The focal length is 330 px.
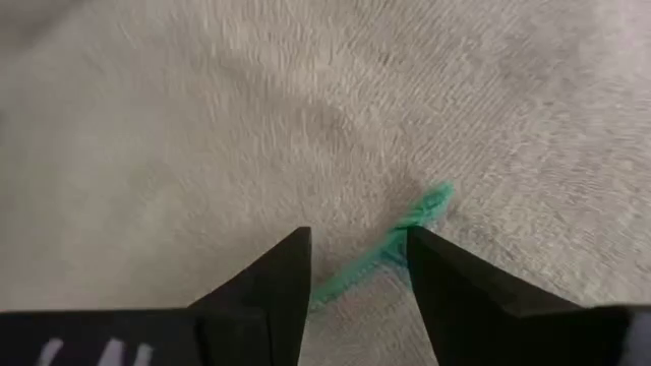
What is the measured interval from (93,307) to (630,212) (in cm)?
19.4

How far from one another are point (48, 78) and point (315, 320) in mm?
161

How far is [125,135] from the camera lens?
138mm

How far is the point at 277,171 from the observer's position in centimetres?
12.7

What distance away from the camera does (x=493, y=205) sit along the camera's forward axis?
0.114 metres

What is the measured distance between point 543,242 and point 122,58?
0.607 ft

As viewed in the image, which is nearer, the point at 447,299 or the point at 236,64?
the point at 447,299

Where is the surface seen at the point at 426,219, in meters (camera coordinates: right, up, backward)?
(0.033, -0.012, -0.114)

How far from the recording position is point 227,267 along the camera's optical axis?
122mm

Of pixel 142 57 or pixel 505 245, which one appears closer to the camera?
pixel 505 245

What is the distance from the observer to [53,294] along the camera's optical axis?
0.129 m

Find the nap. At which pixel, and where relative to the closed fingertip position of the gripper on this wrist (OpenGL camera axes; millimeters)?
[306,102], offset (-20, 51, -22)

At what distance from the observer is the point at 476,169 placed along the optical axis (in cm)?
11.7

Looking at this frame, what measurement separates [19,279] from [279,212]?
110 mm

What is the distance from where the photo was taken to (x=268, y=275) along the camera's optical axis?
7.0 centimetres

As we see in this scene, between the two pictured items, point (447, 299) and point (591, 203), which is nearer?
point (447, 299)

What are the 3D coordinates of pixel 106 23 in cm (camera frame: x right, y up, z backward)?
(-10.5, 7.4, -15.2)

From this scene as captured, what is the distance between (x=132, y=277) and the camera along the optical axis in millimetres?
126
